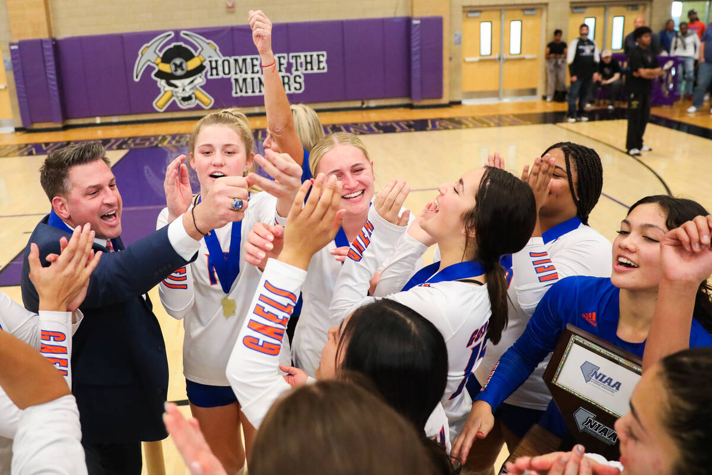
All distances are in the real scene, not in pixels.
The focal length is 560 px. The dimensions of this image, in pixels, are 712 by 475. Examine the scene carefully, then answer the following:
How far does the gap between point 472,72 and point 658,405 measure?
1669 cm

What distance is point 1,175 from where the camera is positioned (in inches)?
413

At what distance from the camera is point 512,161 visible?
980 centimetres

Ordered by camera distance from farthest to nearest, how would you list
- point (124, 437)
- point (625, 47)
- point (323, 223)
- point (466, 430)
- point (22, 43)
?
point (22, 43)
point (625, 47)
point (124, 437)
point (466, 430)
point (323, 223)

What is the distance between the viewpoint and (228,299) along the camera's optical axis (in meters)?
2.51

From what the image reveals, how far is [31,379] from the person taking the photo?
1.45 metres

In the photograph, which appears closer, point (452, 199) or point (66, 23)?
point (452, 199)

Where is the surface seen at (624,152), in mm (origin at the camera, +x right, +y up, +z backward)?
(4929, 1563, -10359)

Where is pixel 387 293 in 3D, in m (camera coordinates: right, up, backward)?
(0.13, -0.23, -2.33)

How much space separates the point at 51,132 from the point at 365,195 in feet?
48.0

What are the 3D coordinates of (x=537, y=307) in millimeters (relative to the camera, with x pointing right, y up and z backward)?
(675, -261, -2094)

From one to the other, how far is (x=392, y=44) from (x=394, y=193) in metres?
14.6

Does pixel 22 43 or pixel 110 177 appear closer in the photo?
pixel 110 177

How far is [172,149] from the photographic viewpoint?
480 inches

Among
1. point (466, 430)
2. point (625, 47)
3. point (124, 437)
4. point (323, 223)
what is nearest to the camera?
point (323, 223)

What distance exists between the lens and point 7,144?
13.5 meters

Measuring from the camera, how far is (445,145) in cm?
1149

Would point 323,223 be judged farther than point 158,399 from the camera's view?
No

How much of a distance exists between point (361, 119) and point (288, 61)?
2643 mm

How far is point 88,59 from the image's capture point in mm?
14828

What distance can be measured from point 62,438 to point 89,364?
0.84 m

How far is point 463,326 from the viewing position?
5.91ft

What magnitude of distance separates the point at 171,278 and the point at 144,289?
0.99 feet
